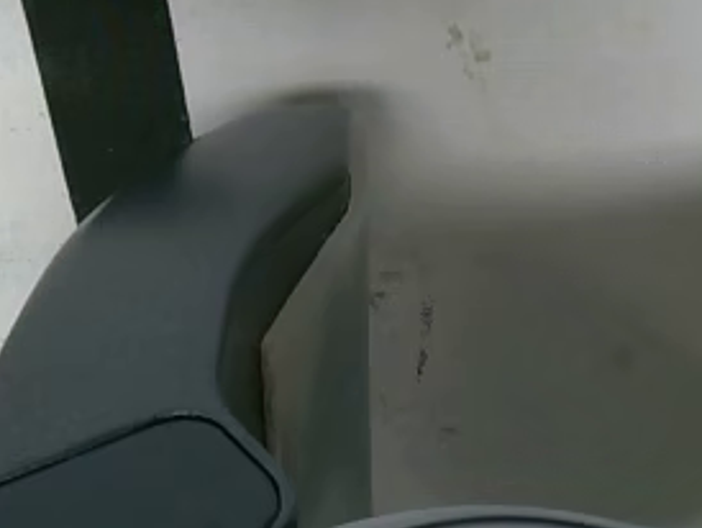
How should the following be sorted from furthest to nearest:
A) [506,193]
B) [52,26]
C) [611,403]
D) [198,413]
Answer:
[611,403]
[506,193]
[52,26]
[198,413]

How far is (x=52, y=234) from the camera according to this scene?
0.154 meters

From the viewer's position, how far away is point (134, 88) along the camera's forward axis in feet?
0.470

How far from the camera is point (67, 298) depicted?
0.293 ft

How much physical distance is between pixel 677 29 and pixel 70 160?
3.63 inches

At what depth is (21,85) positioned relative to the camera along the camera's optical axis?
0.468 ft

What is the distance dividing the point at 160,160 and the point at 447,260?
0.160ft

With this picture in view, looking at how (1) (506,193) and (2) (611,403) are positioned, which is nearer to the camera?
(1) (506,193)

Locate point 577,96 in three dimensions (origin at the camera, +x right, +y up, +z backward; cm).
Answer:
(3.4, 2.5, -15.2)

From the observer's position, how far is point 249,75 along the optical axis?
0.478 ft

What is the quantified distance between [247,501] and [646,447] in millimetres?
134

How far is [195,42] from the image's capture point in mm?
142

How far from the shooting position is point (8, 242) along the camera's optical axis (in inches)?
6.09

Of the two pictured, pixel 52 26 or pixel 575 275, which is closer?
pixel 52 26

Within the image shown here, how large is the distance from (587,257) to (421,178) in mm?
32

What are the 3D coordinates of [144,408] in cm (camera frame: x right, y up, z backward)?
(-1.6, -1.1, -7.7)

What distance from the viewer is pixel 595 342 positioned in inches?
6.87

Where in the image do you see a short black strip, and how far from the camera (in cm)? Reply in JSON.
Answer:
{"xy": [96, 29], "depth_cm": 13.8}
